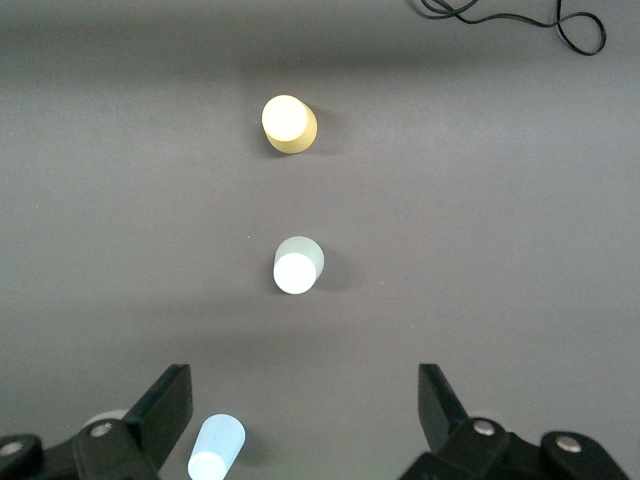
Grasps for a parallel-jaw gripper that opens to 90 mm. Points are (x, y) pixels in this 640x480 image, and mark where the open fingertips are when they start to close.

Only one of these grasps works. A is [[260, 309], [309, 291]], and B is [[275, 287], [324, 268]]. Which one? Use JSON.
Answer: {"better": "B", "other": "slips"}

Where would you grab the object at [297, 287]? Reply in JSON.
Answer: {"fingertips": [[272, 254], [324, 274]]}

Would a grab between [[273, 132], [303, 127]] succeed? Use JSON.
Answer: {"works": false, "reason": "too_narrow"}

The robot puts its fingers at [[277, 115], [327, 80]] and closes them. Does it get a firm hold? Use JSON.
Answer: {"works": false, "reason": "finger_hits_object"}

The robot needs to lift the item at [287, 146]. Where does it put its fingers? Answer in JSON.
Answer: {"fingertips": [[265, 143], [313, 106]]}

